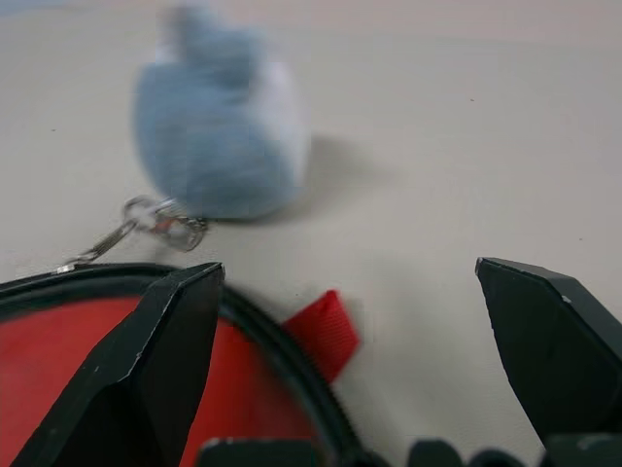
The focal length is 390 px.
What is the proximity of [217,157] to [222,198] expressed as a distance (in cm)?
2.1

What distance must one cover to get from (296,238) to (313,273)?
0.071ft

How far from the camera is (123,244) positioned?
0.18m

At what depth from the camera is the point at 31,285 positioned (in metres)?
0.15

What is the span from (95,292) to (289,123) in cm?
9.6

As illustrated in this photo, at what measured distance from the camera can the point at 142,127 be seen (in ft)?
0.51

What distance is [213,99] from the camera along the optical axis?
142mm

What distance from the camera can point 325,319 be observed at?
5.54 inches

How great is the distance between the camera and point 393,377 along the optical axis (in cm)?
12.5

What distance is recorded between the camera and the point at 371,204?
185mm

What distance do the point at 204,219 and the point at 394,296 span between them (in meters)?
0.09

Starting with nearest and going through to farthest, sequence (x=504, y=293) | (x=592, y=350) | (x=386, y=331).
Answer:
(x=592, y=350), (x=504, y=293), (x=386, y=331)

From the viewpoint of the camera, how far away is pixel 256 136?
143mm

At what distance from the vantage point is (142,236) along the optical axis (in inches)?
7.02

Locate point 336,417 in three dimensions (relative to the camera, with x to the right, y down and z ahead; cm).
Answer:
(0.9, 5.3, 11.1)

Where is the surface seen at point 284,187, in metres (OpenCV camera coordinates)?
(-0.009, -0.019, 0.160)

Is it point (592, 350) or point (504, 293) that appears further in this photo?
point (504, 293)

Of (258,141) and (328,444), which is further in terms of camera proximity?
(258,141)

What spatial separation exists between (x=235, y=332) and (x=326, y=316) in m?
0.03

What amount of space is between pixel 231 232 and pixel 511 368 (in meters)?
0.12

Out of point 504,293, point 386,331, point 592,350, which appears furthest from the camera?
point 386,331

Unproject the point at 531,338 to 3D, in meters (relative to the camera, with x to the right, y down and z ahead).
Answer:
(0.047, 0.022, 0.079)

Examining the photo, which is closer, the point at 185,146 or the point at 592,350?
the point at 592,350
